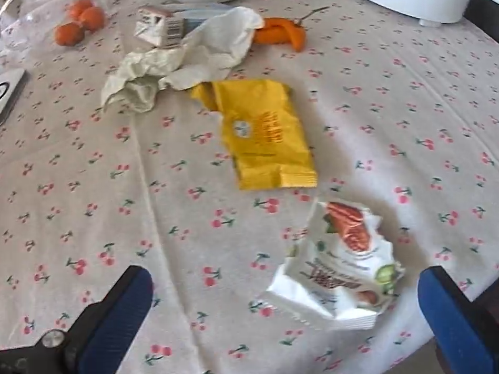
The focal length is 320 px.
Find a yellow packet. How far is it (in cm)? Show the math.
Location: (267, 133)
Edges: (225, 147), (300, 119)
Size in the image = sqrt((300 - 225)^2 + (147 - 119)^2) = 80 px
Actual size: about 6.6 cm
Distance from the camera = focal length * actual size / size in the image = 320 * 6.6 / 80 = 26.4 cm
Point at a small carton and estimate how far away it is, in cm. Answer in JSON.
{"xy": [159, 28], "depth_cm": 25.6}
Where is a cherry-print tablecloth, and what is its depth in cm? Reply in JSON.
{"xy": [404, 112], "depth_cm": 28.3}
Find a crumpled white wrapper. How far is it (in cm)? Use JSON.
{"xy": [340, 269], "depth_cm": 20.3}
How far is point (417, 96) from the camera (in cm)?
30.1
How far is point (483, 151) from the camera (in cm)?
26.2
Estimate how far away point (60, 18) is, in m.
0.38
